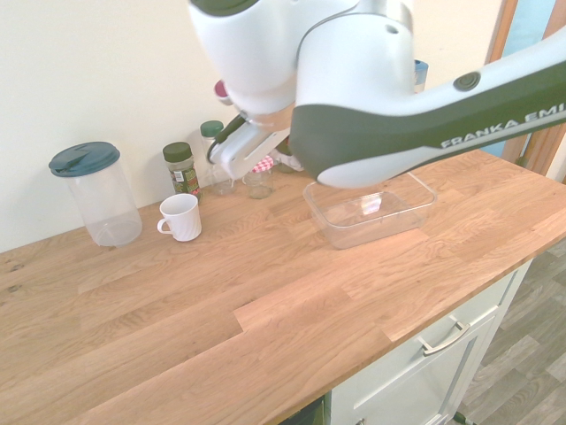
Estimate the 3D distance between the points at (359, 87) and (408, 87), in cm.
4.0
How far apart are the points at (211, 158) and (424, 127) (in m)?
0.252
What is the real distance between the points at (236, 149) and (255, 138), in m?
0.026
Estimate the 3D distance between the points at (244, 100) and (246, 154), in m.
0.103
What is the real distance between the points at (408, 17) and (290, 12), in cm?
9.0
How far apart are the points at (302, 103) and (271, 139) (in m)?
0.177
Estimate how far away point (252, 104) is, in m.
0.338
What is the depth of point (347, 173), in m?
0.256
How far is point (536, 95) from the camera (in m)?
0.188
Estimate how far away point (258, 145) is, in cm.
43.6
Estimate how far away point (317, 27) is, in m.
0.264
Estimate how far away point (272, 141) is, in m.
0.450
